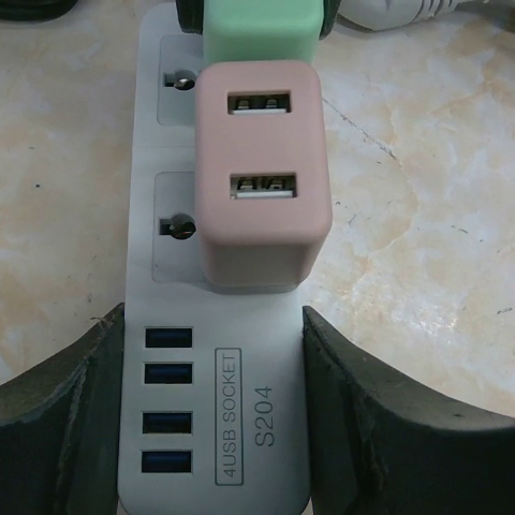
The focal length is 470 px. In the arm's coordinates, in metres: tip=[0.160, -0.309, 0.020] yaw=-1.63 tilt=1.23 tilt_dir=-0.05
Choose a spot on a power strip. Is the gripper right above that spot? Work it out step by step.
Power strip: pixel (212, 415)
Spot straight below the gripper: (215, 317)
Gap right in the image ≈ 0.000 m
Gap up in the image ≈ -0.030 m
Image right, in the arm's axes = (cos(yaw), sin(yaw)) = (cos(-1.63), sin(-1.63)) = (-0.059, -0.998)
Image up, in the arm's axes = (-sin(yaw), cos(yaw)) = (0.998, -0.059)
Move = gap right × image right + gap up × image up = 0.000 × (-0.059, -0.998) + (-0.030) × (0.998, -0.059) = (-0.030, 0.002) m
New position = tip + move = (0.160, -0.309) + (-0.030, 0.002) = (0.130, -0.307) m
Length of the move = √((-0.030)² + 0.002²) = 0.030 m
Lined up (within 0.02 m)? 0.030 ≥ 0.02, so no
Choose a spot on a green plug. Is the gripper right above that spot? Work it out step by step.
Green plug: pixel (253, 29)
Spot straight below the gripper: (215, 317)
Gap right in the image ≈ 0.008 m
Gap up in the image ≈ 0.045 m
Image right, in the arm's axes = (cos(yaw), sin(yaw)) = (cos(-1.63), sin(-1.63)) = (-0.059, -0.998)
Image up, in the arm's axes = (-sin(yaw), cos(yaw)) = (0.998, -0.059)
Move = gap right × image right + gap up × image up = 0.008 × (-0.059, -0.998) + 0.045 × (0.998, -0.059) = (0.044, -0.011) m
New position = tip + move = (0.160, -0.309) + (0.044, -0.011) = (0.204, -0.320) m
Length of the move = √(0.044² + (-0.011)²) = 0.045 m
Lined up (within 0.02 m)? 0.045 ≥ 0.02, so no
